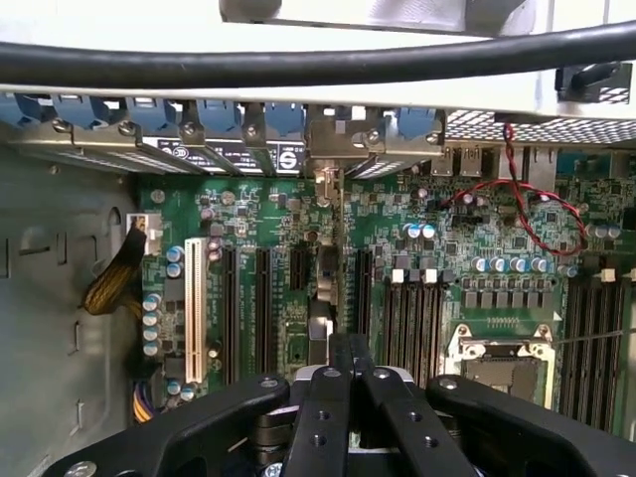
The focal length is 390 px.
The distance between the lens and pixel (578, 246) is 255mm.
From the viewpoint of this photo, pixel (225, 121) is 118mm away.
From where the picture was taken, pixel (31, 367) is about 150mm away.
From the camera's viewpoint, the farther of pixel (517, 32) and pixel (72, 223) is pixel (517, 32).
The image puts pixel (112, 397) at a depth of 219mm.
